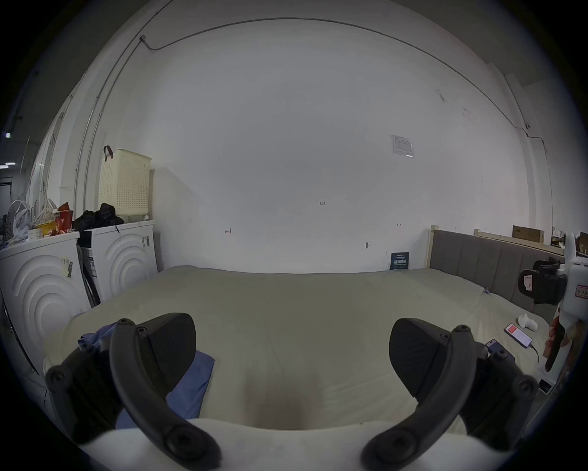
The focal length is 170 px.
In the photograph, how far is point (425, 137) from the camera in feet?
3.486

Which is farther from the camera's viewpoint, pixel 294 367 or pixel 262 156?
pixel 262 156

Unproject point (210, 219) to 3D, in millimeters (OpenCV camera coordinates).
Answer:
(-582, -115, 1109)

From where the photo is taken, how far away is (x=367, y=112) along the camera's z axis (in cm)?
103.2

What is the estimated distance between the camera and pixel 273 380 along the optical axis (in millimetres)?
315

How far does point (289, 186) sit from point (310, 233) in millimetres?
338

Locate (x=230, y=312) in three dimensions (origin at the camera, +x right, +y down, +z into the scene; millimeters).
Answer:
(-248, 295, 601)

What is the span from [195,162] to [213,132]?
0.828 feet

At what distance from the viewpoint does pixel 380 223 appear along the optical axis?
115.0 cm

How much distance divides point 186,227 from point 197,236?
115 mm

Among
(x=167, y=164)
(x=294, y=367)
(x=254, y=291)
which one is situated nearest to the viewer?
(x=294, y=367)

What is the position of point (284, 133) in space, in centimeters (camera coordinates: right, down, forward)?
(-6.4, -69.4, 104.4)

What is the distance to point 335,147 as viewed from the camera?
3.508 ft

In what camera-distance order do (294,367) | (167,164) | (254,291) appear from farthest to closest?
(167,164), (254,291), (294,367)

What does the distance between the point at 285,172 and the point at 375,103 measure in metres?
0.948

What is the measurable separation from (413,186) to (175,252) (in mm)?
1913

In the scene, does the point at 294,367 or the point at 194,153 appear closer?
the point at 294,367

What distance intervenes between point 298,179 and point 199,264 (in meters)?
0.928

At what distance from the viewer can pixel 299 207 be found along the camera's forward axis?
1118mm

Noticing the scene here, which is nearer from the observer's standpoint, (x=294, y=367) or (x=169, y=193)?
(x=294, y=367)

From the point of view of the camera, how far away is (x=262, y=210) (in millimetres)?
1113

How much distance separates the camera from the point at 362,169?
43.12 inches

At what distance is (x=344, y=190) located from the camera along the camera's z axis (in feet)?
3.646
